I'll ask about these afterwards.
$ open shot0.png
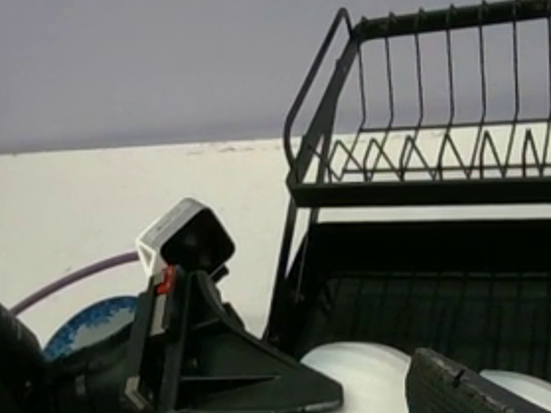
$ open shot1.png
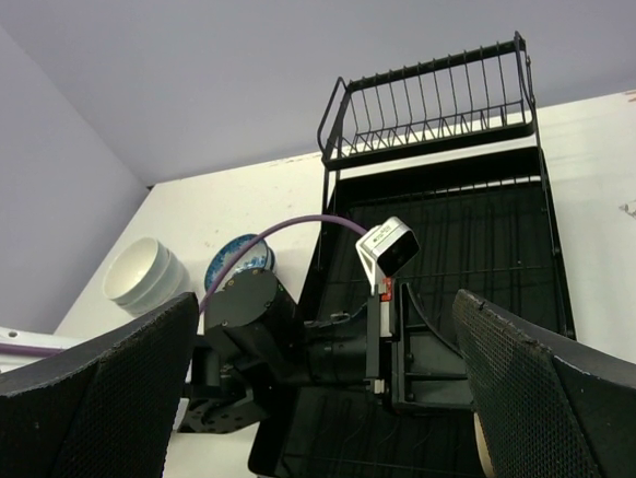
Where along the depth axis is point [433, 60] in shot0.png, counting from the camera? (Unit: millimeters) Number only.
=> 738
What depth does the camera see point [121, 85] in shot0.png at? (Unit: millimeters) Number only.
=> 882
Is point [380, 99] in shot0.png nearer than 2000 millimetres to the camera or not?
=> Yes
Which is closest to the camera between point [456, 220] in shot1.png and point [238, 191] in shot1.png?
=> point [456, 220] in shot1.png
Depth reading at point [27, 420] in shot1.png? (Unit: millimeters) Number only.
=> 64
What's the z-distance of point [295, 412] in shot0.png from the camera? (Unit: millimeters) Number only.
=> 346
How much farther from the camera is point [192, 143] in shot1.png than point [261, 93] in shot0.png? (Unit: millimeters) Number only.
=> 191
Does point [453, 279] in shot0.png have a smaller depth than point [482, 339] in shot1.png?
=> No
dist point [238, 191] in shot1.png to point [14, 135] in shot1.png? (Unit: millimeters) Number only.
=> 466
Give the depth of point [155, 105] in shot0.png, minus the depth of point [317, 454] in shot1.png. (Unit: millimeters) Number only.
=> 437
